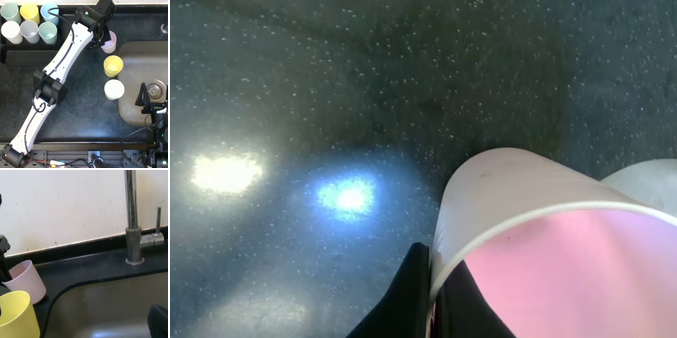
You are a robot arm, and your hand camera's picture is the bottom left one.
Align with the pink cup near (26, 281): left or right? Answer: Easy: left.
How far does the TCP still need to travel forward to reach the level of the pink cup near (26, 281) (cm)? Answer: The pink cup near (26, 281) is 17.7 cm ahead.
